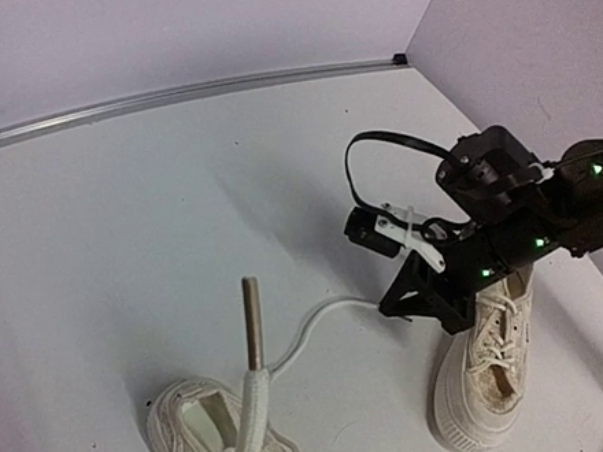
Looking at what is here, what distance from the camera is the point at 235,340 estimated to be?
1.385 ft

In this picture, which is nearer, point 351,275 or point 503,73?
point 351,275

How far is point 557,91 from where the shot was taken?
70.4cm

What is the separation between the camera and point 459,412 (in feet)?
1.319

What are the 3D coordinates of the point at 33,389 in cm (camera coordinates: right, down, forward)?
(-22.4, 13.8, 33.1)

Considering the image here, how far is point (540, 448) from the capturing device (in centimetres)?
44.8

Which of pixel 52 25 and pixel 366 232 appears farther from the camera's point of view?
pixel 52 25

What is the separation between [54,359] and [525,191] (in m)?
0.412

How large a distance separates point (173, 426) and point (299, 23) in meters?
0.607

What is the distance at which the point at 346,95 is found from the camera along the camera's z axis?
73.9cm

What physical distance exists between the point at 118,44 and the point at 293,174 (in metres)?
0.280

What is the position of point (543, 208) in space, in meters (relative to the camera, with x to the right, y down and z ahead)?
(0.189, -0.015, 0.332)

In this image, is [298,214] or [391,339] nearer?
[391,339]

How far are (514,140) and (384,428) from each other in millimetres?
282

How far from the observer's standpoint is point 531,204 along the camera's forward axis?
335mm

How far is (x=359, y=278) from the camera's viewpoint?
1.690 ft

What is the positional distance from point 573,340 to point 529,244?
1.057 ft

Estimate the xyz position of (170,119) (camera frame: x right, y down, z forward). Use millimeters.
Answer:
(-168, -140, 581)

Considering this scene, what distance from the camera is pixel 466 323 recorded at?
0.405 m

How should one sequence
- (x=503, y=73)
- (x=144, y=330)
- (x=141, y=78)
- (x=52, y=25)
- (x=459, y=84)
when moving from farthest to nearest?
(x=459, y=84)
(x=503, y=73)
(x=141, y=78)
(x=52, y=25)
(x=144, y=330)

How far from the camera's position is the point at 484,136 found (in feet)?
1.137

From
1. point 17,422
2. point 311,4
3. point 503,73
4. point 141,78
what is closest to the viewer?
point 17,422

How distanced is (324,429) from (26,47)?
0.522m
